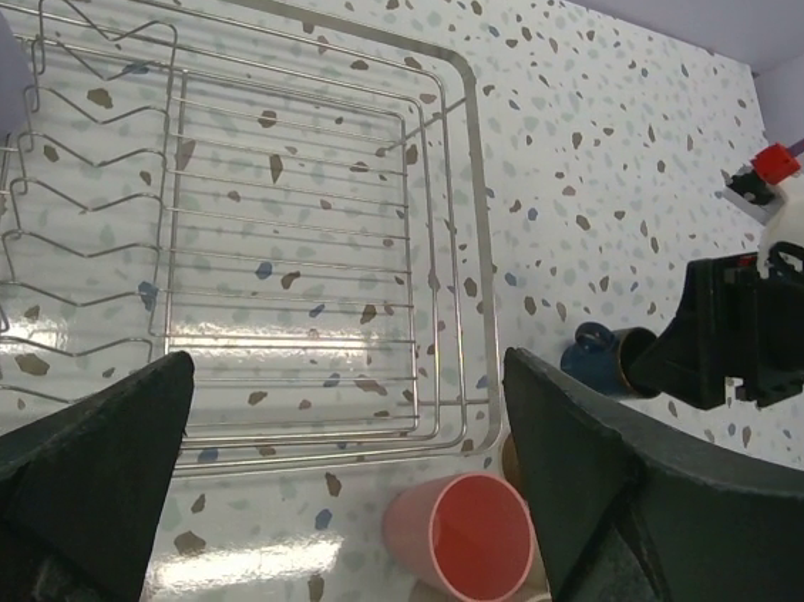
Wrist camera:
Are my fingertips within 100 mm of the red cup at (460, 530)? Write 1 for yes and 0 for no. 0
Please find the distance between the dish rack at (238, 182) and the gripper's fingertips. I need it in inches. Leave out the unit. 13.2
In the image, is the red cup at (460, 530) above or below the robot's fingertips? below
